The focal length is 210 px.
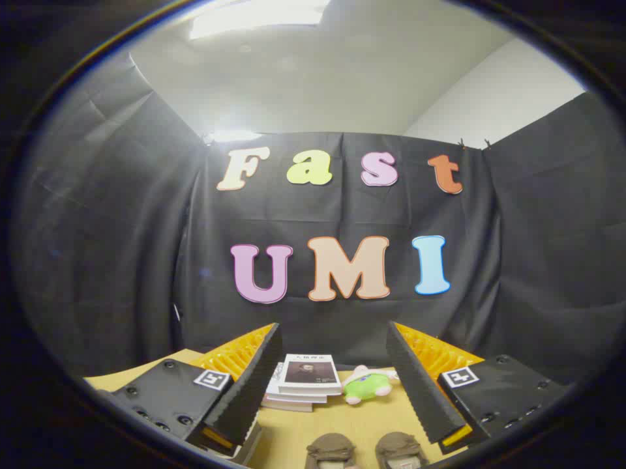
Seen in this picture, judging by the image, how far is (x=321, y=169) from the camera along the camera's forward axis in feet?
3.566

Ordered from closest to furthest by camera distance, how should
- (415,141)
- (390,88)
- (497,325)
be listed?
(497,325) → (415,141) → (390,88)

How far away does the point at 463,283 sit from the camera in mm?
796

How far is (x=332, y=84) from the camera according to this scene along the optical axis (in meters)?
1.550

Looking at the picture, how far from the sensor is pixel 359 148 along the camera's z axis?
3.610ft

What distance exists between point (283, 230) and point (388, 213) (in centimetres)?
51.4

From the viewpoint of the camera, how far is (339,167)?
1.081 m

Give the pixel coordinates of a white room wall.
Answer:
(491, 98)

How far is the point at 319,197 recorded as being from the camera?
105.1cm

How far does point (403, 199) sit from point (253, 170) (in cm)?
84.5

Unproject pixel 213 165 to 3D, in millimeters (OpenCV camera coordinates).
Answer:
(-643, -500, 1197)

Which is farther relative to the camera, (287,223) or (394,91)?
(394,91)

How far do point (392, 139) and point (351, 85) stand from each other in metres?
1.104

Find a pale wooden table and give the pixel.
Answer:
(367, 417)

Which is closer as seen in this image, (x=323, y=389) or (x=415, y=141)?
(x=323, y=389)

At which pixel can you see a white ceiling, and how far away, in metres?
(308,85), 1.557 metres

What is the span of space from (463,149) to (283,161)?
3.622 ft

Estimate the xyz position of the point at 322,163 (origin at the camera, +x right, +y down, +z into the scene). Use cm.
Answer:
(4.2, -44.2, 109.7)

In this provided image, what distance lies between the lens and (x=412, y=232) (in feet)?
3.078

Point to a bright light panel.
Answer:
(256, 16)

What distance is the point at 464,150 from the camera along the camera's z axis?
0.976 metres
